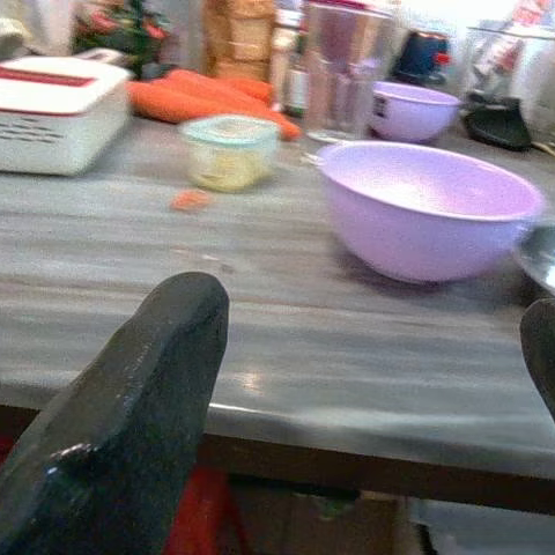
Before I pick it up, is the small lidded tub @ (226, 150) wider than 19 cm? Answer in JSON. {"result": false}
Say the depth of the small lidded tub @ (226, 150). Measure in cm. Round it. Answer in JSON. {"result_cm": 37}
